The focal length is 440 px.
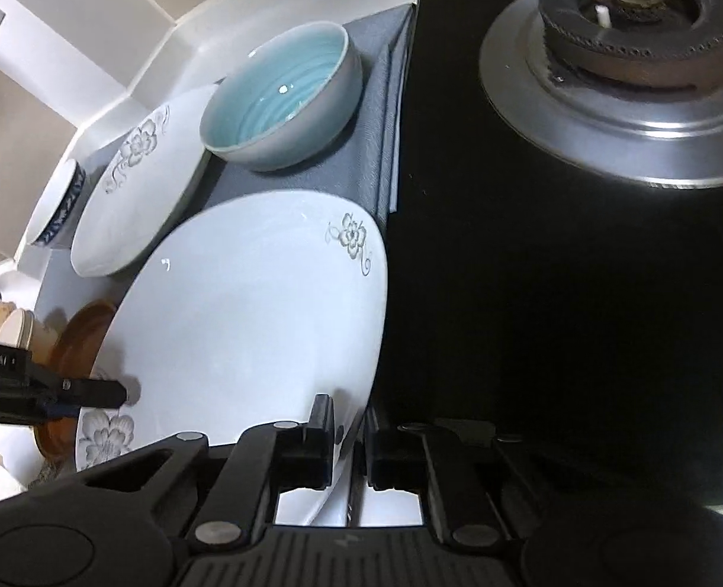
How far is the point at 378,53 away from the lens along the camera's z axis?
0.289 meters

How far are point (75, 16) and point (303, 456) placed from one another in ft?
1.898

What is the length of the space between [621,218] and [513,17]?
0.174 m

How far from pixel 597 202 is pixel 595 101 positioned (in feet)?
0.186

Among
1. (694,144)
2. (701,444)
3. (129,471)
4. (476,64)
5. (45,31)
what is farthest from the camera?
(45,31)

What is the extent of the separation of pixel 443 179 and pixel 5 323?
0.472 metres

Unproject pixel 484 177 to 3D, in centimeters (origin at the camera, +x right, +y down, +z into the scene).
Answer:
(6.1, -5.7, 20.7)

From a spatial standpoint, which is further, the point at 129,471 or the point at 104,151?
the point at 104,151

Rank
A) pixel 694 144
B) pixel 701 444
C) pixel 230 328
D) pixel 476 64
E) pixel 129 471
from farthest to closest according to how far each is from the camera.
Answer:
pixel 476 64 → pixel 230 328 → pixel 694 144 → pixel 701 444 → pixel 129 471

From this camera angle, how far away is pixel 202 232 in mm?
234

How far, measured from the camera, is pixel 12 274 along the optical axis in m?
0.481

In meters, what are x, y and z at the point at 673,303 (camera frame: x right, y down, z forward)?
(0.121, 0.003, 0.140)

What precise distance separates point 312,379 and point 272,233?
0.253 ft

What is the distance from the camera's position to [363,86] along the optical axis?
0.283 metres

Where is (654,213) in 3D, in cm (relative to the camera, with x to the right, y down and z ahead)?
(12.5, -3.4, 15.6)

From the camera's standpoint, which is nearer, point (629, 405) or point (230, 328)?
point (629, 405)

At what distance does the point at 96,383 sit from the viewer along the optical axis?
0.734ft

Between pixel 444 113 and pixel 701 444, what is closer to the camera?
pixel 701 444

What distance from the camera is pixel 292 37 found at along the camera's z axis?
0.285 m

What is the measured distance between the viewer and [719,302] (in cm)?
12.9

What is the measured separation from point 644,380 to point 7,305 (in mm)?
784

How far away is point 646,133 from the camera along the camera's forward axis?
0.165 metres

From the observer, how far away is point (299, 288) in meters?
0.201
